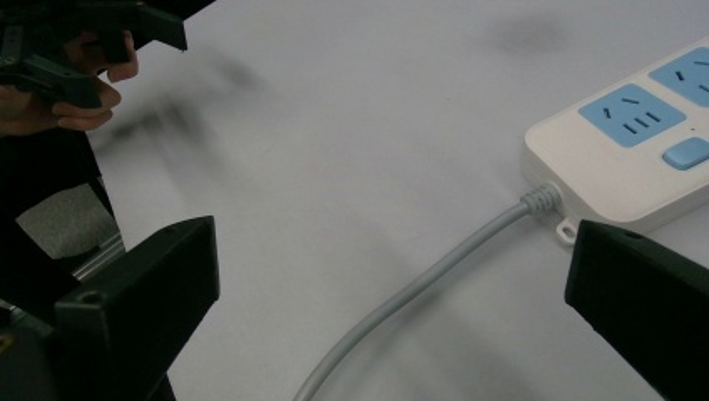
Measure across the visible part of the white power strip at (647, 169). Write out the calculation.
Actual size ~ 7.4 cm
Opposite edges: (607, 89), (672, 218)
Apparent size = sqrt((672 - 607)**2 + (218 - 89)**2) = 144 px
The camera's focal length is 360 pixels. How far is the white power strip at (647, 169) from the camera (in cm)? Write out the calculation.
Depth = focal length * actual size / apparent size = 360 * 7.4 / 144 = 18.5 cm
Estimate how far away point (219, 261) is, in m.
0.249
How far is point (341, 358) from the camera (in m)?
0.176
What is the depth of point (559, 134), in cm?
19.0
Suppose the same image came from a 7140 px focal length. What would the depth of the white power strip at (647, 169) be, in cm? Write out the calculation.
Depth = focal length * actual size / apparent size = 7140 * 7.4 / 144 = 366.9 cm
